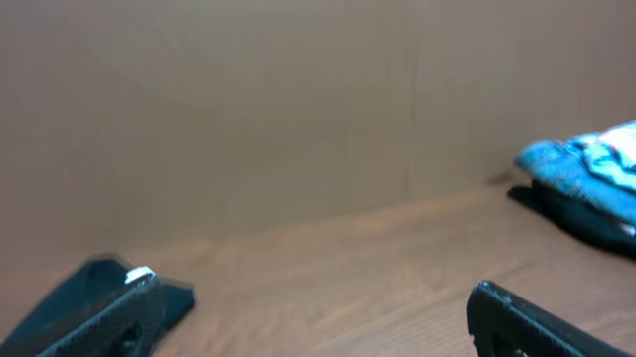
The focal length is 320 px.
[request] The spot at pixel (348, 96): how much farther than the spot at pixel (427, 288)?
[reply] The gap is 12.4 cm.
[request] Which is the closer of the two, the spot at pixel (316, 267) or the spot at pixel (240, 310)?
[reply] Pretty sure it's the spot at pixel (240, 310).
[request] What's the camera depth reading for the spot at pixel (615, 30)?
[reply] The camera is 69.8 cm from the spot at pixel (615, 30).
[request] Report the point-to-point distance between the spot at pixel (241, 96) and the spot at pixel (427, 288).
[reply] I'd say 41.6 cm.
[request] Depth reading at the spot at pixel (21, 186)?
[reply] The camera is 49.9 cm from the spot at pixel (21, 186).
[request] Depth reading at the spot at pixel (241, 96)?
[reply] Maybe 53.6 cm.
